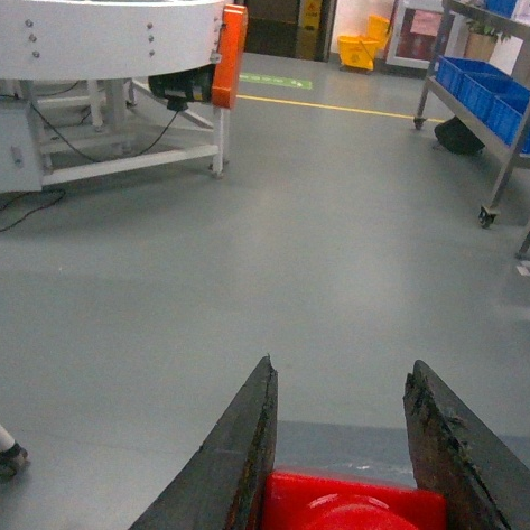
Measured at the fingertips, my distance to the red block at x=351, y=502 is 3.2cm.
